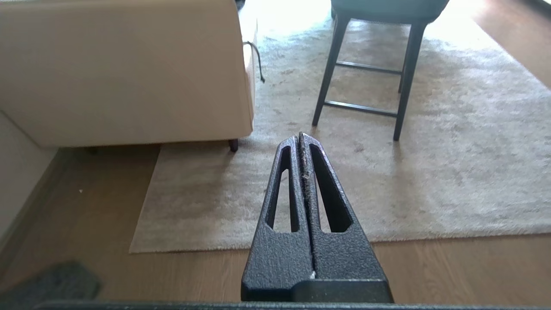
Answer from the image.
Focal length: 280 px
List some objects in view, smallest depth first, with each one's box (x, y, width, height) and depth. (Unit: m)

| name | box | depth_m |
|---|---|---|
| beige sofa | [0, 0, 257, 147] | 0.839 |
| dark gray fuzzy object | [0, 261, 100, 49] | 0.906 |
| beige rug | [130, 7, 421, 246] | 1.171 |

